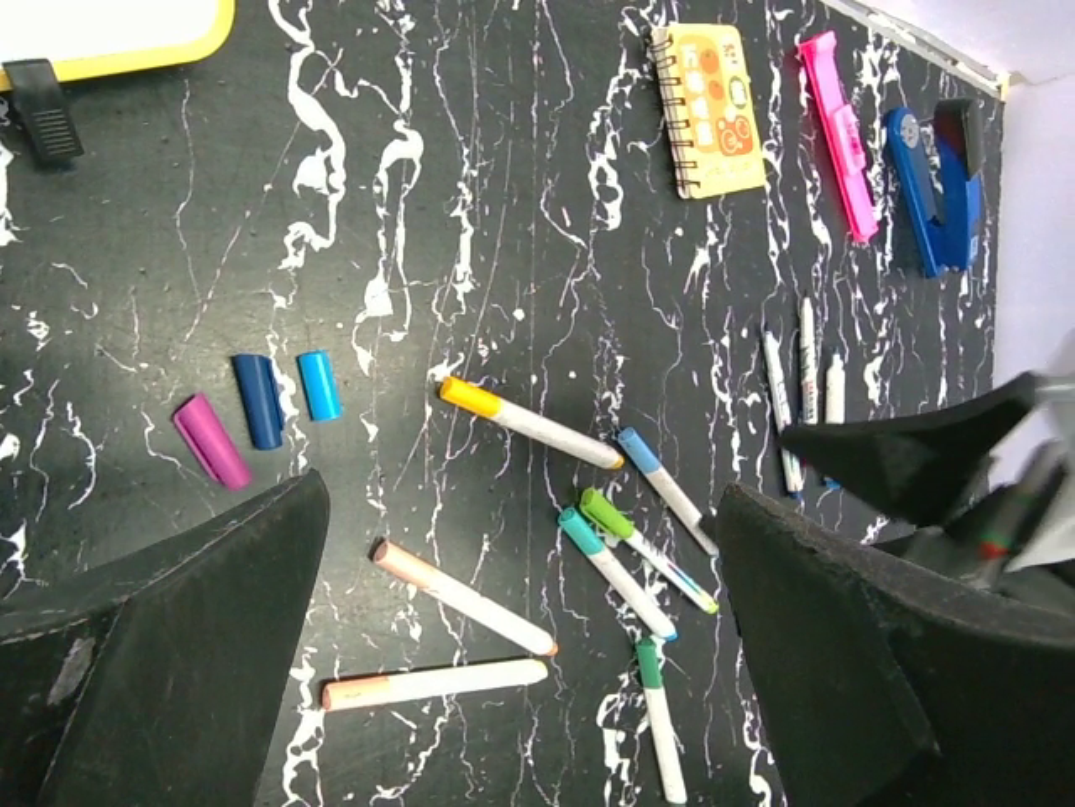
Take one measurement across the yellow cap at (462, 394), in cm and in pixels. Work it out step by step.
Physical size: about 3.3 cm
Opposite edges: (441, 385), (499, 410)
Apparent size = sqrt((499 - 441)^2 + (410 - 385)^2) = 63 px
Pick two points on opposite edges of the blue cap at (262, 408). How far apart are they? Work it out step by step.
Physical size: about 4.1 cm
Opposite edges: (249, 353), (273, 448)
Apparent size = sqrt((273 - 249)^2 + (448 - 353)^2) = 98 px
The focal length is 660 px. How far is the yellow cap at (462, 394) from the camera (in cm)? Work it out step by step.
Distance from the camera = focal length * physical size / apparent size = 660 * 3.3 / 63 = 34.6 cm
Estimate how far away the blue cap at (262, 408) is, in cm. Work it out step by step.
Distance from the camera = focal length * physical size / apparent size = 660 * 4.1 / 98 = 27.6 cm
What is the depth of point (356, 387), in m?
0.309
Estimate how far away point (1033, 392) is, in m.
0.254
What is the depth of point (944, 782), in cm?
7.0
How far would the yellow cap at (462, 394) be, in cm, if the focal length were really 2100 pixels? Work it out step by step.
Distance from the camera = focal length * physical size / apparent size = 2100 * 3.3 / 63 = 110.0 cm
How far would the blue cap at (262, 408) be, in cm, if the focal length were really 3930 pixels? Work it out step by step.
Distance from the camera = focal length * physical size / apparent size = 3930 * 4.1 / 98 = 164.4 cm
